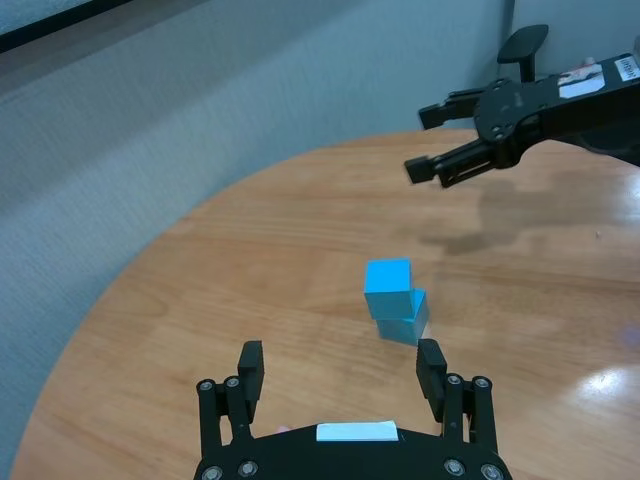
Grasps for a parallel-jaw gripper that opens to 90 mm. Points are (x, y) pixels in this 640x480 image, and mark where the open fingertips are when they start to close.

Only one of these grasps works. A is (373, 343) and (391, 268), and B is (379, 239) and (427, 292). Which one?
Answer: A

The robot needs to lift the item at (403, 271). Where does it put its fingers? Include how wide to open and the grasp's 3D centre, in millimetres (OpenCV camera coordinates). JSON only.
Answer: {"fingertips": [[351, 330], [440, 283]], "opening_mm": 75, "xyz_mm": [59, 45, 283]}

